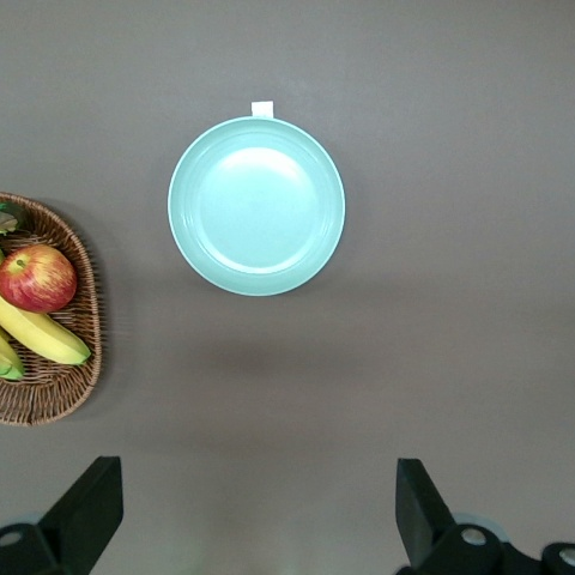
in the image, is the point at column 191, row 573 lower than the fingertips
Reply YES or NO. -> YES
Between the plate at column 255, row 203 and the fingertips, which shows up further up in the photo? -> the plate at column 255, row 203
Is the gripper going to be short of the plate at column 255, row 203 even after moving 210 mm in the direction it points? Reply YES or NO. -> YES
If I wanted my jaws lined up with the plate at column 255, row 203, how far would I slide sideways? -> left 1.2 in
